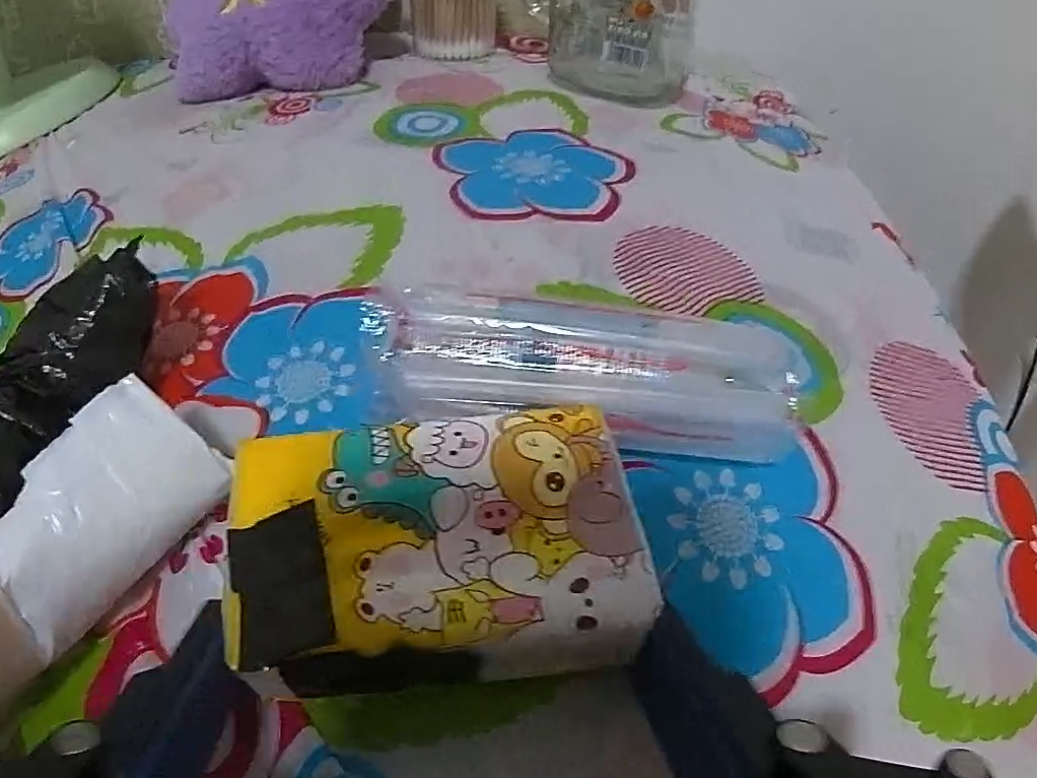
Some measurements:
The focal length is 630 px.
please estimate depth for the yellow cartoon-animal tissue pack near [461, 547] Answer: Roughly 10.5 centimeters.
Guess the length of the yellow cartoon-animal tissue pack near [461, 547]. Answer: Best guess, 7.2 centimeters.
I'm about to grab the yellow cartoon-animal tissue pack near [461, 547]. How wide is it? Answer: Around 4.9 centimeters, I'd say.
